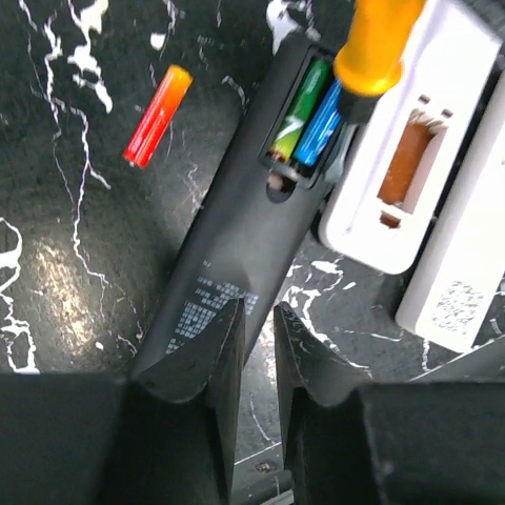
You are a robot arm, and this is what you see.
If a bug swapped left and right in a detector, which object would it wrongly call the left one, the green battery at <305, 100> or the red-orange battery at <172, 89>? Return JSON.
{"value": "the green battery"}
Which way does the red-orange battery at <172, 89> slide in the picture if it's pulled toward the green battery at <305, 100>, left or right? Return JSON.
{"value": "right"}
